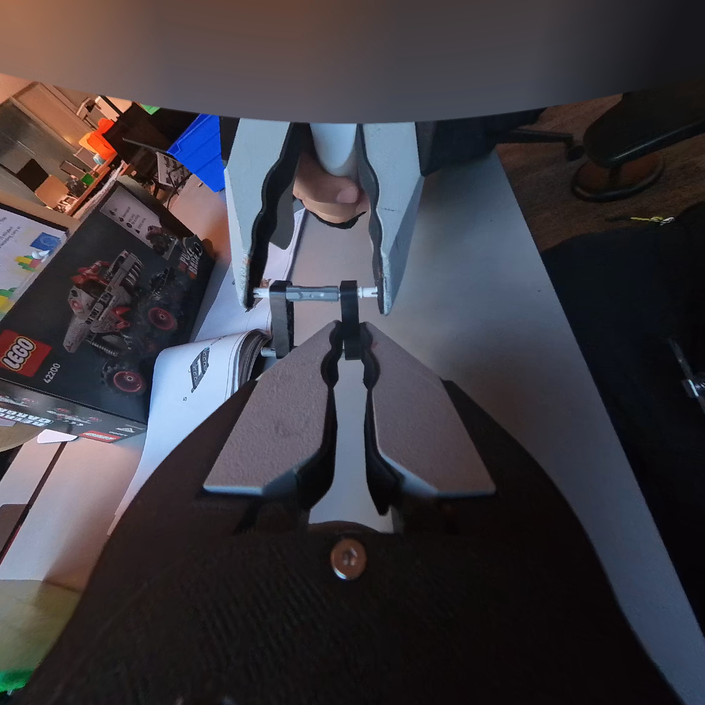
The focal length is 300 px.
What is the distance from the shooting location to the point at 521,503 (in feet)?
0.203

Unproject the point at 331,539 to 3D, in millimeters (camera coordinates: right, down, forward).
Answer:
(-4, 33, 52)

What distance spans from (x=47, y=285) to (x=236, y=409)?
30.2 centimetres

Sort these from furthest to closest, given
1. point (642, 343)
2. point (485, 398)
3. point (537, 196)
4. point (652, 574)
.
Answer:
1. point (537, 196)
2. point (642, 343)
3. point (485, 398)
4. point (652, 574)

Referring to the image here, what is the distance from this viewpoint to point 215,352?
261mm

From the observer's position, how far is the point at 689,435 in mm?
233

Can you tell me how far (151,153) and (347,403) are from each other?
4674 mm

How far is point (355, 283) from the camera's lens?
13.9 centimetres

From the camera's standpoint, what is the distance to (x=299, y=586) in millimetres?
47

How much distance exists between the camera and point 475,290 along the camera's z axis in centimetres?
19.5

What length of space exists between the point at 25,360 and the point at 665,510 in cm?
50.9

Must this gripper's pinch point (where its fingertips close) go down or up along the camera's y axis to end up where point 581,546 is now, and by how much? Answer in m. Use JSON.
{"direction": "down", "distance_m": 0.051}

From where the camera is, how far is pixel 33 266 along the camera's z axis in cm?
38.2

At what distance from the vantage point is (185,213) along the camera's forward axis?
0.702m

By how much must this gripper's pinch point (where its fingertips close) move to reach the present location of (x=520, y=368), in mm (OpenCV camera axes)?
(90, 24, 5)

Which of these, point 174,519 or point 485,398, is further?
point 485,398

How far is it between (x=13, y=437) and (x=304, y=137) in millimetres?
393

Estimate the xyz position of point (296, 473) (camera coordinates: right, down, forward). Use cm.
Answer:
(-1.3, 2.8, 6.7)

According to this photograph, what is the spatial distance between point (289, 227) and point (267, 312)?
13.0 cm

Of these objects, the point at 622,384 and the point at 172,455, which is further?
the point at 622,384

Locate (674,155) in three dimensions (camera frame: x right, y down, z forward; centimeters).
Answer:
(104.2, -63.7, 95.6)

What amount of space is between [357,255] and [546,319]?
172 mm

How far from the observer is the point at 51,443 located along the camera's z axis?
0.431 m

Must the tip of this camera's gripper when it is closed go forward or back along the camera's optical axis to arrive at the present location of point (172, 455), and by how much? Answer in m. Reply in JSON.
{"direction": "back", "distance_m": 0.081}

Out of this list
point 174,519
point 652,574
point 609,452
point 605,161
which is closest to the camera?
point 174,519

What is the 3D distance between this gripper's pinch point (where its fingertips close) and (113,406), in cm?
26.4

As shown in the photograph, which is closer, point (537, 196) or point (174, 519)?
point (174, 519)
